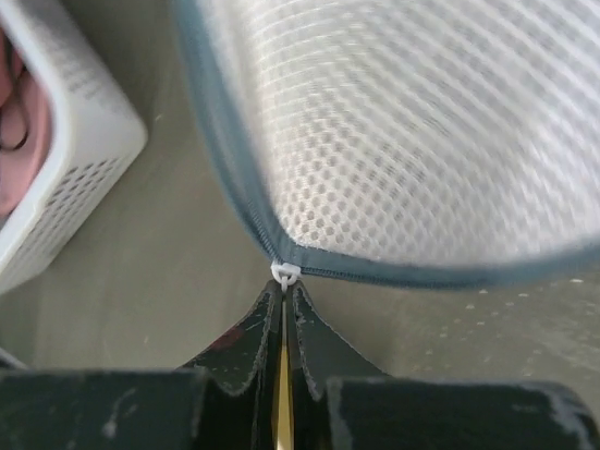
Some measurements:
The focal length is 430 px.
### Compare the depth of the point at (15, 248) and the point at (100, 46). Which is farther?
point at (100, 46)

### From where this photo was taken, how far away is the point at (20, 161) (millimetres)?
316

### camera to the point at (101, 38) distance pls
Answer in millimetres.
346

